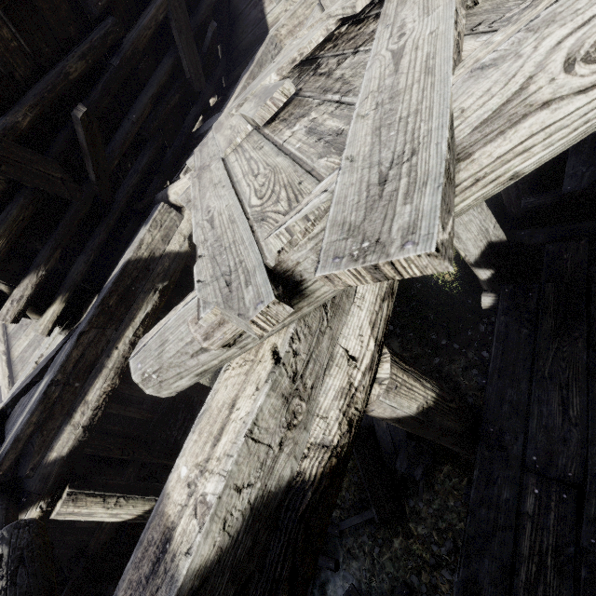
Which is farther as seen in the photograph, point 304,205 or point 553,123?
point 304,205

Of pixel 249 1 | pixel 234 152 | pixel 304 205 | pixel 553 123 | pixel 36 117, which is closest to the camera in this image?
pixel 553 123

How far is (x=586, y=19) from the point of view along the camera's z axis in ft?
2.53

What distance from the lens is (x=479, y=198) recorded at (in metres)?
1.03

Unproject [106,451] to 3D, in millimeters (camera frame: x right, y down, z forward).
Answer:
(-4305, 3446, 6703)

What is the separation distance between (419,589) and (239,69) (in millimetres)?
11843

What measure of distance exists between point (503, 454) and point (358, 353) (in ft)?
8.21

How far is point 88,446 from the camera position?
643 centimetres

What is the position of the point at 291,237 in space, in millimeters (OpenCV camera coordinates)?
(-27, -236, 1169)

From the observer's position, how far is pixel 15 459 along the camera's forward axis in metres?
3.77

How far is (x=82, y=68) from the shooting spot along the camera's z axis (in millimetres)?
3711

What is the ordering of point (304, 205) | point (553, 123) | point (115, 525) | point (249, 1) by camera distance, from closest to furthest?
1. point (553, 123)
2. point (304, 205)
3. point (249, 1)
4. point (115, 525)

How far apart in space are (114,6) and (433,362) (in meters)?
7.98

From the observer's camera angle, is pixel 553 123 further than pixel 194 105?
No

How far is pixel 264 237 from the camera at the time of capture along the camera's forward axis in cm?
132

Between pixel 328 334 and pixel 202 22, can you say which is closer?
pixel 328 334

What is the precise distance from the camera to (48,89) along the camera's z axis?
344cm

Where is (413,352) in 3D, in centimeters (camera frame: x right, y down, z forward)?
(263, 125, 682)

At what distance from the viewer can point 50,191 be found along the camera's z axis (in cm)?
361

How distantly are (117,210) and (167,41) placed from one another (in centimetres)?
312

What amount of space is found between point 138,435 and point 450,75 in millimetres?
8723

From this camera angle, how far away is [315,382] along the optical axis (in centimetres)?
163

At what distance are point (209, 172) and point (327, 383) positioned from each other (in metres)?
2.03
